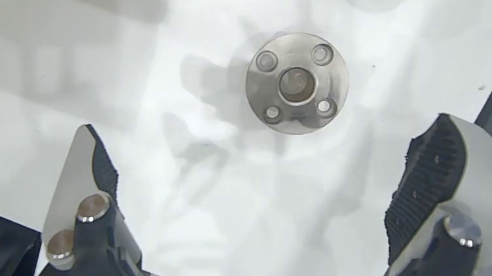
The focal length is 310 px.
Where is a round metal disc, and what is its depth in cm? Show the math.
Location: (295, 84)
Endpoints: (246, 83), (348, 83)
Size in pixels = 348 - 246 = 102 px
Physical size: about 5.5 cm
Distance = focal length * physical size / size in pixels = 310 * 5.5 / 102 = 16.7 cm
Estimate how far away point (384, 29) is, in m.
0.182
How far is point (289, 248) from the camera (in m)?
0.217
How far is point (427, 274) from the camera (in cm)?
6.6
